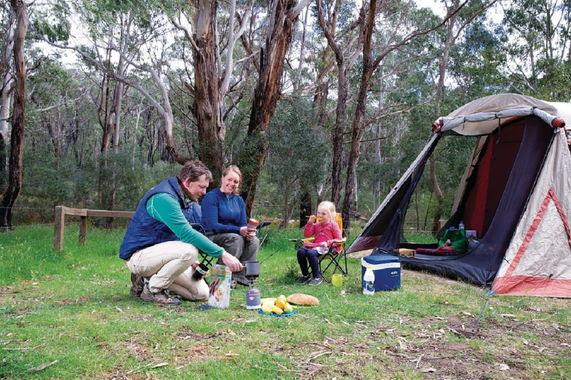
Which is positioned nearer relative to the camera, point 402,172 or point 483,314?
point 483,314

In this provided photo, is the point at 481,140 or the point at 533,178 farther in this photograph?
the point at 481,140

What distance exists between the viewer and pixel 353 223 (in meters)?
15.2

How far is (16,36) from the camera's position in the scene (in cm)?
997

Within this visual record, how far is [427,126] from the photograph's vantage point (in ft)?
49.6

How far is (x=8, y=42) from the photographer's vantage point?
40.9 feet

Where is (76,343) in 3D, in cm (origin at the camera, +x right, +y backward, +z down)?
(-107, -250, 79)

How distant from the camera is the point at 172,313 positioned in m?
3.25

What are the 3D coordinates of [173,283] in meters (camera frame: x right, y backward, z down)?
(-0.85, -3.68, 0.71)

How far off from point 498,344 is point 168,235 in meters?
2.31

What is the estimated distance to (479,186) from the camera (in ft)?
23.2

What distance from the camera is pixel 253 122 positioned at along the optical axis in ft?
28.1

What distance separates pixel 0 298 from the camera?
12.4 ft

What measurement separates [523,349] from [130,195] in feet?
43.9

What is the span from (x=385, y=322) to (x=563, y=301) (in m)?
1.91

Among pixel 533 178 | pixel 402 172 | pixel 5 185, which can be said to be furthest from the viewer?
pixel 402 172

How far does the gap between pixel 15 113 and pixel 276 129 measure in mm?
5655

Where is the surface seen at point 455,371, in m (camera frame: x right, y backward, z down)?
(0.84, -2.41, 0.90)

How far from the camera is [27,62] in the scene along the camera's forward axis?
53.1 feet

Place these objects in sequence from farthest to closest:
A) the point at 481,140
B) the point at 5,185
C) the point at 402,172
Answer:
the point at 402,172 > the point at 5,185 > the point at 481,140

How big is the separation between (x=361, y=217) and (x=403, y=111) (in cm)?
388

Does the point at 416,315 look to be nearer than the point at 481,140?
Yes

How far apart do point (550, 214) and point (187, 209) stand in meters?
3.40
